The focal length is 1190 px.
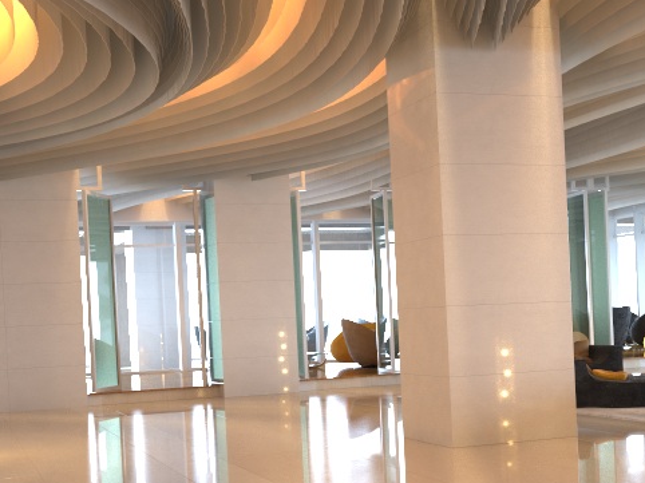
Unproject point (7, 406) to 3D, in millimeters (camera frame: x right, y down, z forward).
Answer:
(-4778, 2540, 18799)

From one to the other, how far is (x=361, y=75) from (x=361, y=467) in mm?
4247

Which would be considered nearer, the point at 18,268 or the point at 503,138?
the point at 503,138

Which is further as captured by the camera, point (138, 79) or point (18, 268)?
point (18, 268)

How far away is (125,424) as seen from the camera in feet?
49.1

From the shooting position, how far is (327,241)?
28.1 m

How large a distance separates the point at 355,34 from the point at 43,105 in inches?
175

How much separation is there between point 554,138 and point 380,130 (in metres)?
5.13

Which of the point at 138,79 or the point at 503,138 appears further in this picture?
the point at 138,79

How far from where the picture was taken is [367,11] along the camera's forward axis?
1070 centimetres

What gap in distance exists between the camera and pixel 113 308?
20.2 m

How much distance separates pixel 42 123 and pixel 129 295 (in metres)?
12.6

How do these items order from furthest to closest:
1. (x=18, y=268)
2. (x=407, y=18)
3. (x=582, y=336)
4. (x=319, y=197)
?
(x=319, y=197) > (x=582, y=336) > (x=18, y=268) > (x=407, y=18)

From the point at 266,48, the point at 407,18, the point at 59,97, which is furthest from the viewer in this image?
the point at 59,97

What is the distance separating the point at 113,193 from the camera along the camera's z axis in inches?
833

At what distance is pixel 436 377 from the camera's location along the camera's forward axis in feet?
34.7

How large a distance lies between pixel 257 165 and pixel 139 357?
366 inches

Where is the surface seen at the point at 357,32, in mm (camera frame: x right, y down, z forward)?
(344, -1932, 11268)

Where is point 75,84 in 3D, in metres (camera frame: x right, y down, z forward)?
(-2.63, -1.67, 13.46)

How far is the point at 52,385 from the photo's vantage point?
19.0 m

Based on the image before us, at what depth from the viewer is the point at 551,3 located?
35.3 feet

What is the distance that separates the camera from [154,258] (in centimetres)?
2703

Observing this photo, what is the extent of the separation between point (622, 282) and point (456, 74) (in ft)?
67.3
